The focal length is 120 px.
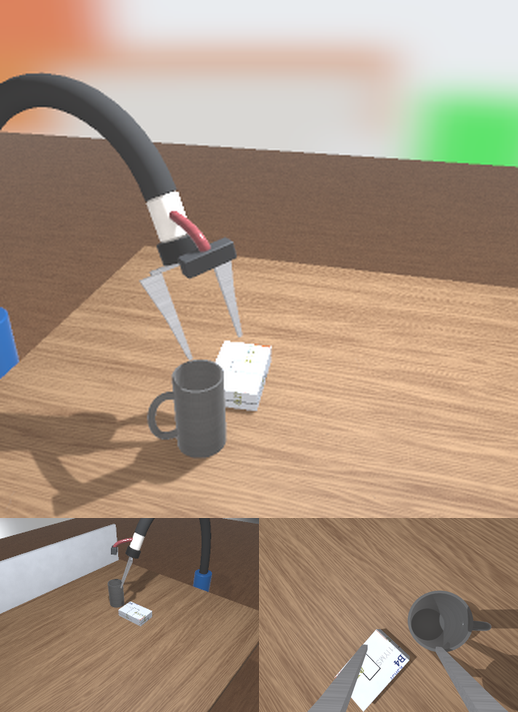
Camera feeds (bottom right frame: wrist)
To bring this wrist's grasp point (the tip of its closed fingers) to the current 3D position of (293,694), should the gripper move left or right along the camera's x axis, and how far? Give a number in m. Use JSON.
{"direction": "left", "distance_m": 0.227}

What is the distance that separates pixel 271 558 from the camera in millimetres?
337

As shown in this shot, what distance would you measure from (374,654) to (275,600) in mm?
299

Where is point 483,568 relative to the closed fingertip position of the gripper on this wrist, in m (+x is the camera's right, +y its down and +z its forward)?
(0.166, -0.121, 0.106)

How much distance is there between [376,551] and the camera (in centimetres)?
28.0

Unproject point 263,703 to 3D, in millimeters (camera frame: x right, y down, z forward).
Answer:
(-294, 208, 292)

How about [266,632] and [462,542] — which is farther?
[266,632]

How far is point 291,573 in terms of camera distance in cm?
31.9

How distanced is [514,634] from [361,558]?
0.331m

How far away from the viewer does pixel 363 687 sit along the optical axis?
220mm

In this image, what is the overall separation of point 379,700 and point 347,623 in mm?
168

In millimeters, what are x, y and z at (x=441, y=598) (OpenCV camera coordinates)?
(67, -21, 159)

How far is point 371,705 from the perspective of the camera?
0.246 meters

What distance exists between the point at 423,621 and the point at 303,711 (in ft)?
1.056

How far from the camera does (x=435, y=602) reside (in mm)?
185

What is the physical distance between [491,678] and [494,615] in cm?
10.9

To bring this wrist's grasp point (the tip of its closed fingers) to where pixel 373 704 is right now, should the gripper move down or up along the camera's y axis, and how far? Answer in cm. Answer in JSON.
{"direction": "down", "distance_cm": 14.3}

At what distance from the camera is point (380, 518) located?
0.288 m

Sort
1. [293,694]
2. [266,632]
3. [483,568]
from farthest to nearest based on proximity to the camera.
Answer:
[266,632] → [293,694] → [483,568]

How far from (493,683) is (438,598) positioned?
0.186 meters

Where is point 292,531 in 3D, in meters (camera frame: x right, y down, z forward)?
(-0.258, -0.224, 0.334)

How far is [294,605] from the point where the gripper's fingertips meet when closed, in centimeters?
30.7

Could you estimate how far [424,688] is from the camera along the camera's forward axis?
0.757ft

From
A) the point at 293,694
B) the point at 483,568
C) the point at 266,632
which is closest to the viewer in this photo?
the point at 483,568

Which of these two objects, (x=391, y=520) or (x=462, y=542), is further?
(x=391, y=520)

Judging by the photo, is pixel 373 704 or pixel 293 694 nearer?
pixel 373 704

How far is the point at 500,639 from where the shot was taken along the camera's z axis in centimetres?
21.7
